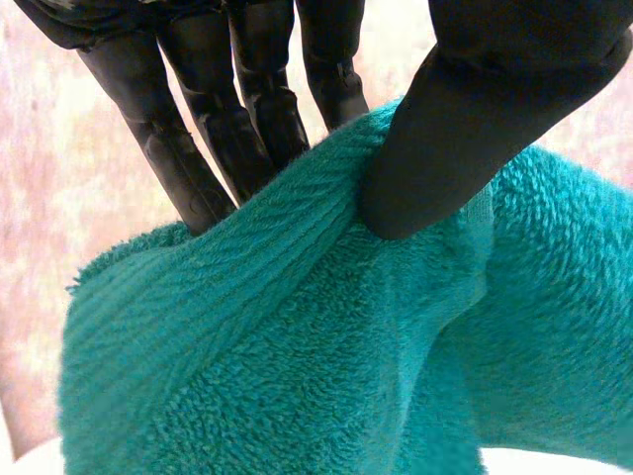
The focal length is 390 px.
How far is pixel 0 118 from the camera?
1.675 ft

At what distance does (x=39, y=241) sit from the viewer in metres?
0.536

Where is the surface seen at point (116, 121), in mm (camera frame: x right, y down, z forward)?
(-286, -170, 547)

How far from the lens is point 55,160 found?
532 millimetres

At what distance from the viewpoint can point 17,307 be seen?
21.09 inches

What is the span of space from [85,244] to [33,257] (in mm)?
68

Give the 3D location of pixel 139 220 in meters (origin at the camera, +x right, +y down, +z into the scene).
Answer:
(-0.260, -0.030, 0.568)

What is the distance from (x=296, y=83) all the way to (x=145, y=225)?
319mm

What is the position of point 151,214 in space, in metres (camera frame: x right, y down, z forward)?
(-0.244, -0.039, 0.571)

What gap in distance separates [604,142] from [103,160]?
926 millimetres

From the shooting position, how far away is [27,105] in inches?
20.36

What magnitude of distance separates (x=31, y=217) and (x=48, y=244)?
0.143 ft

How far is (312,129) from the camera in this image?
2.063 feet

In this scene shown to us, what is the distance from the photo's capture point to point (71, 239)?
0.546 m

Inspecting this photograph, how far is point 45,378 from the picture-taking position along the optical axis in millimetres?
554

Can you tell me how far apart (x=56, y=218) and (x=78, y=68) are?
0.684 feet

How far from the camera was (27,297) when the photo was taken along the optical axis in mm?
538

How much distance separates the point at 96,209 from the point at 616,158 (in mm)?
976
